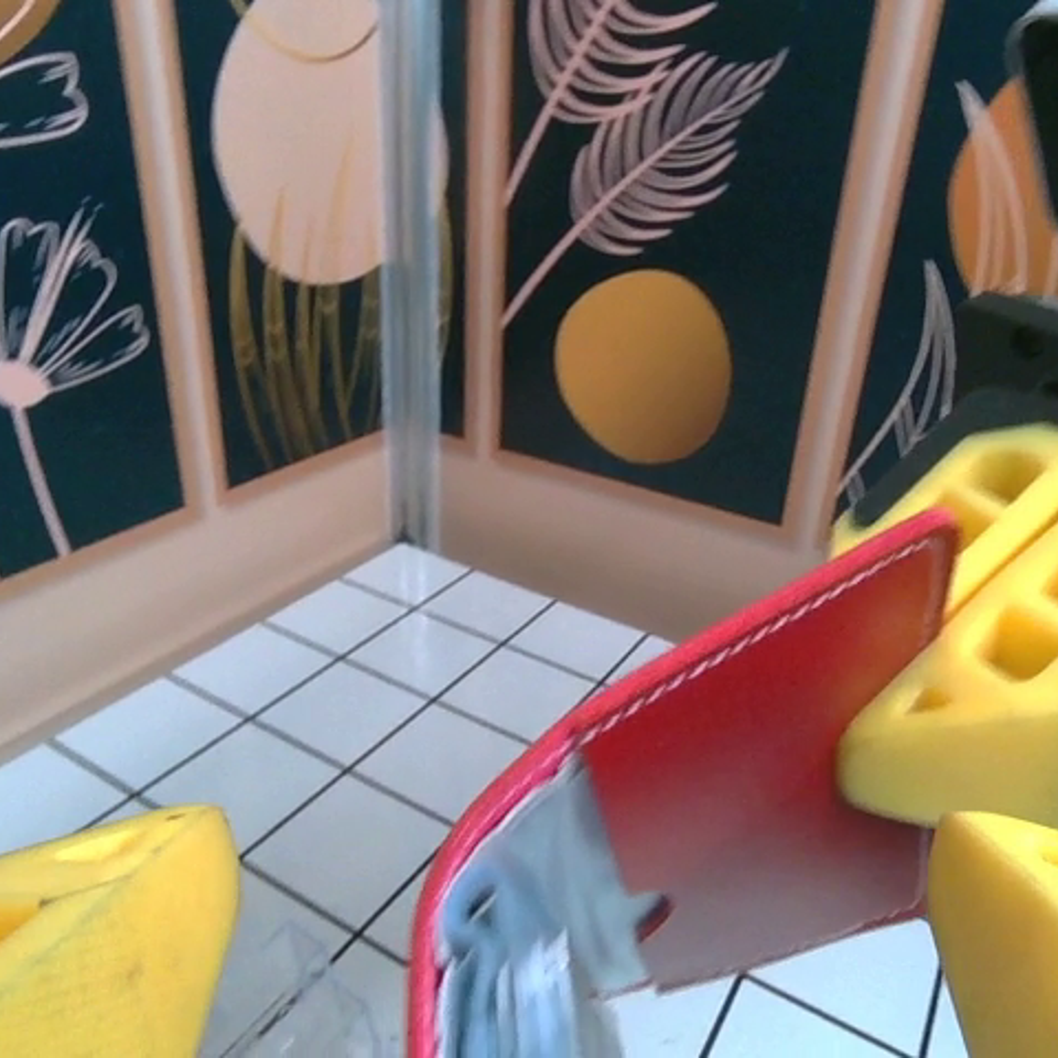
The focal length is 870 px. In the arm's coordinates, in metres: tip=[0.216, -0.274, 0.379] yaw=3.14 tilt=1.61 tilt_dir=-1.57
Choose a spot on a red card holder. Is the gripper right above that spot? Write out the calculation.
Red card holder: pixel (704, 750)
Spot straight below the gripper: below the image
Offset right in the image ≈ 0.017 m
Offset up in the image ≈ 0.022 m
Image right, in the arm's axes = (cos(yaw), sin(yaw)) = (cos(3.14), sin(3.14)) = (-1.000, 0.002)
Image up, in the arm's axes = (-sin(yaw), cos(yaw)) = (-0.002, -1.000)
Move = offset right × image right + offset up × image up = 0.017 × (-1.000, 0.002) + 0.022 × (-0.002, -1.000) = (-0.017, -0.022) m
New position = tip + move = (0.216, -0.274) + (-0.017, -0.022) = (0.199, -0.296) m
Length of the move = √((-0.017)² + (-0.022)²) = 0.028 m
Lined up (within 0.02 m)? 0.028 ≥ 0.02, so no
